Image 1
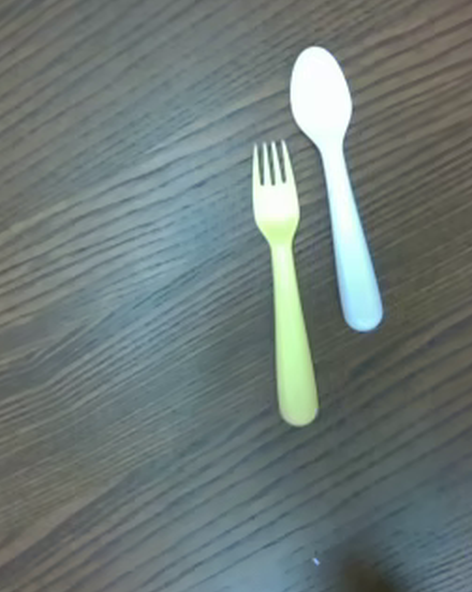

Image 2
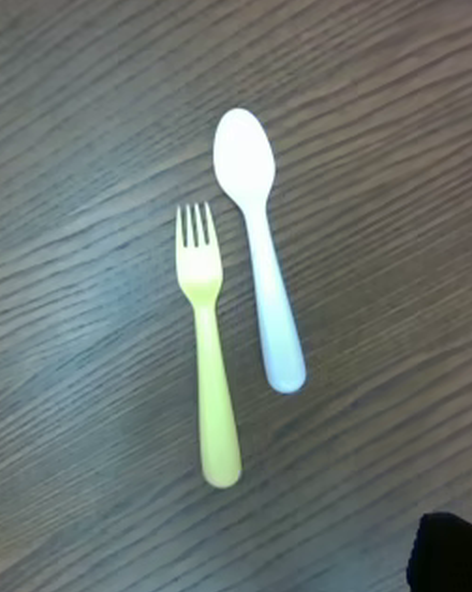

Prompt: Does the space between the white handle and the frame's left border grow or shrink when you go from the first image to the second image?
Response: shrink

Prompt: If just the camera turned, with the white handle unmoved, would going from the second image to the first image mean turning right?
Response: no

